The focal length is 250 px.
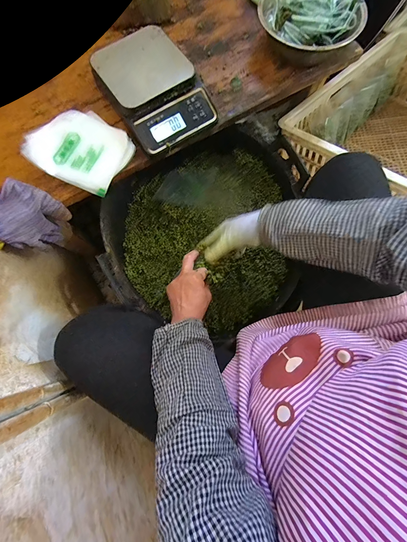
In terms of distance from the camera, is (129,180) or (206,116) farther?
(129,180)

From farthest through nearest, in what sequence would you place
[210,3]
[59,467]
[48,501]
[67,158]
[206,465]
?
[210,3] > [67,158] > [59,467] > [48,501] > [206,465]

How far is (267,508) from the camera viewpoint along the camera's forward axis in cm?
21.7

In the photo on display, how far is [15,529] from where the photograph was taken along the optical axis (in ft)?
0.762

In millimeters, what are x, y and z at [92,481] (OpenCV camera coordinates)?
(-158, 300, 353)

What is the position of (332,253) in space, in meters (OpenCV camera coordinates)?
(0.182, -0.024, 0.349)

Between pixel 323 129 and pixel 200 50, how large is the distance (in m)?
0.341

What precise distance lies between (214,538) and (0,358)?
12.68 inches

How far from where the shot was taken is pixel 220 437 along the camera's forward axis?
274 millimetres

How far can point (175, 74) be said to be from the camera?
1.397 ft

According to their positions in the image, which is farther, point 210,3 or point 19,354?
point 210,3

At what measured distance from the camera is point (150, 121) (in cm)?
43.0

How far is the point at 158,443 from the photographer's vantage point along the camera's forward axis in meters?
0.279

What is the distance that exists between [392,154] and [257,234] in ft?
1.797

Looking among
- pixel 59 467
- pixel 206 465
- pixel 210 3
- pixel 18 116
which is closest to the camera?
pixel 206 465

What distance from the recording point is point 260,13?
17.90 inches

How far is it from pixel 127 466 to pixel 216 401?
272 millimetres

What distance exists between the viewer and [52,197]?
0.425 meters

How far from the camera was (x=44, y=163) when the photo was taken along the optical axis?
40.7 cm

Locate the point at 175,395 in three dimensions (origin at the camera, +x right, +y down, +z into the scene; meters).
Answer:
(-0.035, 0.155, 0.309)

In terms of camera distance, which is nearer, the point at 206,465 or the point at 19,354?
the point at 206,465

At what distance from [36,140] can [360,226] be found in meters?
0.512

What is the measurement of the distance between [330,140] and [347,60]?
162 mm
